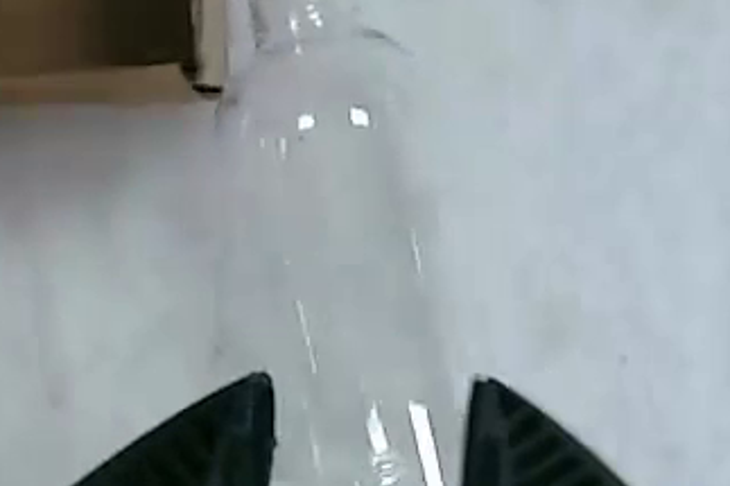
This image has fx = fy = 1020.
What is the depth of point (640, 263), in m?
0.226
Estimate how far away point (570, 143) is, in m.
0.222
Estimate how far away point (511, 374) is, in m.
0.227
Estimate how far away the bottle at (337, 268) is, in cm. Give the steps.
Actual size ≈ 4.3 cm
Edges: (223, 284), (420, 257)
Apparent size = √((420 - 223)² + (284 - 257)²) = 199 px
Distance = focal length · actual size / apparent size = 1020 · 4.3 / 199 = 22.0 cm
